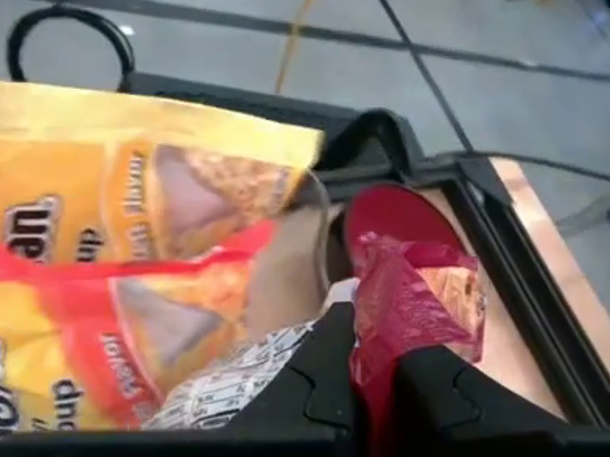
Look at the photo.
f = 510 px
Which of these two is further from the camera: pixel <573, 274>, pixel <602, 279>?
Options: pixel <573, 274> | pixel <602, 279>
pixel <602, 279>
depth of pixel <329, 11>
Options: 1.22 m | 2.22 m | 4.03 m | 0.67 m
2.22 m
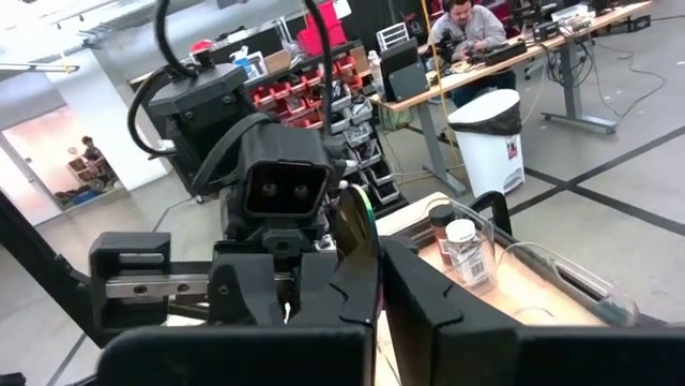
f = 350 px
Which of these two is further from the camera: pixel <84, 46>, pixel <267, 293>?
Options: pixel <267, 293> | pixel <84, 46>
pixel <84, 46>
depth of pixel <34, 216>
Options: 0.59 m | 1.17 m | 2.35 m | 4.72 m
4.72 m
